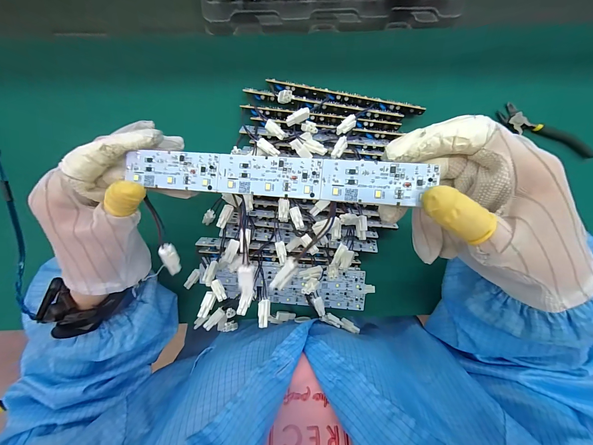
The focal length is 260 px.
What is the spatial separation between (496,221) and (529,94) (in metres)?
0.689

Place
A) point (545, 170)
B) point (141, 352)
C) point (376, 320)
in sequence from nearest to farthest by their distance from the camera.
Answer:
point (545, 170), point (141, 352), point (376, 320)

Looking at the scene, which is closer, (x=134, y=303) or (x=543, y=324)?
(x=543, y=324)

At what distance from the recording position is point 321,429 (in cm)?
18.9

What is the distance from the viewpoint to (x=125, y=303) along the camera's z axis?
0.248 metres

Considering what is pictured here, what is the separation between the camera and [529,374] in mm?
252

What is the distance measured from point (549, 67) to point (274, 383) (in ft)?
2.635

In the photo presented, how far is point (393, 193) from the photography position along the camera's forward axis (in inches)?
5.69

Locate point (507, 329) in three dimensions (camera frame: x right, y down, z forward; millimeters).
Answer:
(160, 81, 194)

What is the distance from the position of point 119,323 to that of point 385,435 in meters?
0.241

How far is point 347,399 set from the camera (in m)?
0.189

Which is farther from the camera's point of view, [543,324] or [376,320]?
[376,320]

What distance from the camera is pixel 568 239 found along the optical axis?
134mm

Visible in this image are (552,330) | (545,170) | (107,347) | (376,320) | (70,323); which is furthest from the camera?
(376,320)

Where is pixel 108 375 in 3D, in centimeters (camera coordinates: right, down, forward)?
(-19.0, 15.5, 25.9)

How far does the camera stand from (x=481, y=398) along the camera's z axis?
235 mm

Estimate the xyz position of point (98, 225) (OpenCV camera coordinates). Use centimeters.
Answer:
(-13.4, 0.2, 17.4)

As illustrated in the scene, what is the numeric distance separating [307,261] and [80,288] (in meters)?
0.211

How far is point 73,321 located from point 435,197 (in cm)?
27.3

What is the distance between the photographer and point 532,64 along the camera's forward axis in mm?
573

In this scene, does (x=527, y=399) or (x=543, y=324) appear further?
(x=527, y=399)

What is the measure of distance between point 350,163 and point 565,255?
0.398 feet

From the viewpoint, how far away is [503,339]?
0.774 feet
